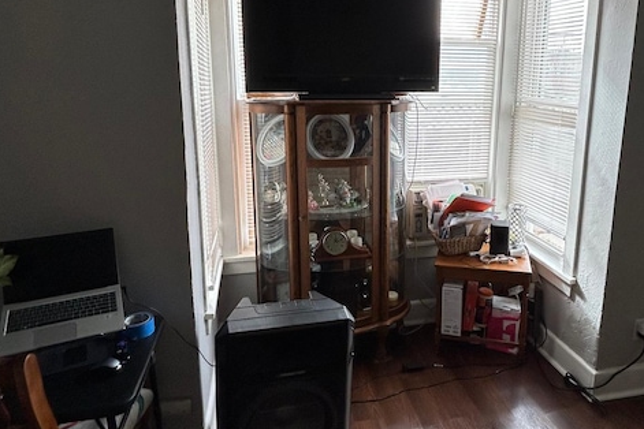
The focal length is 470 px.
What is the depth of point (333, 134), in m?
2.203
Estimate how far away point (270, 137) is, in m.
2.227
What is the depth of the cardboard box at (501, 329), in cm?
246.9
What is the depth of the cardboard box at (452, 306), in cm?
249.6
